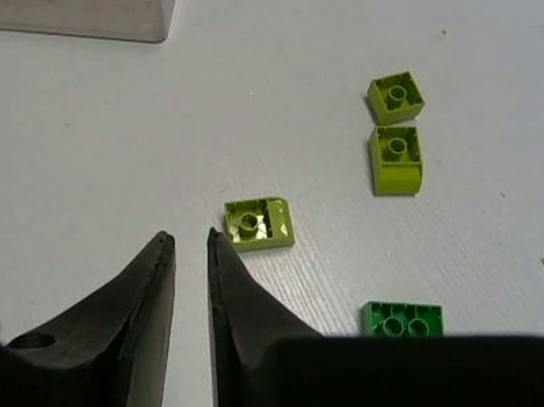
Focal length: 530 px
(1) After a left-right flip of the image, is the green brick at (395,97) to the left or right of the small green lego at (257,224)? Return JSON.
Solution: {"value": "left"}
(2) To tow the green brick at (395,97) over to the small green lego at (257,224), which way should the robot drag it, right or left? Return JSON.
Solution: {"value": "left"}
